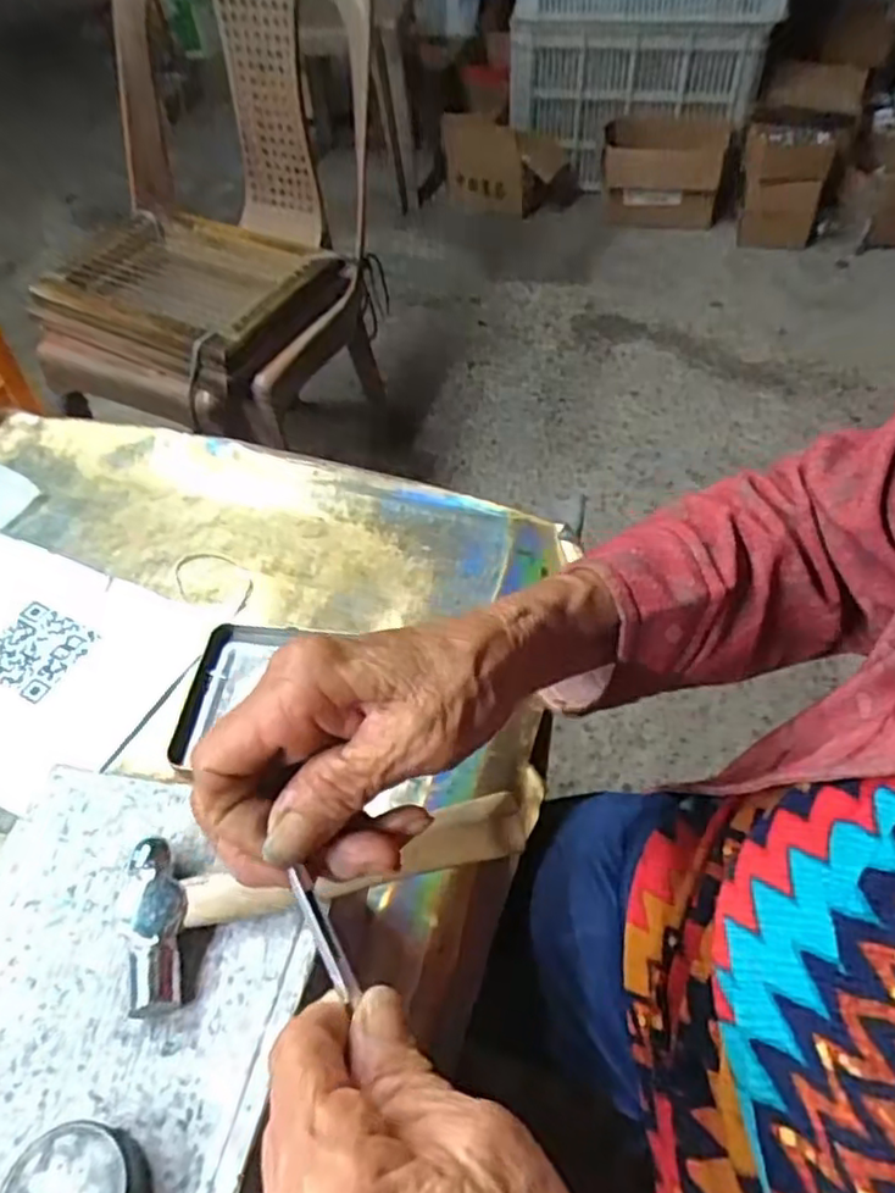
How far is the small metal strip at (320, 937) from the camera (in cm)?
23.0
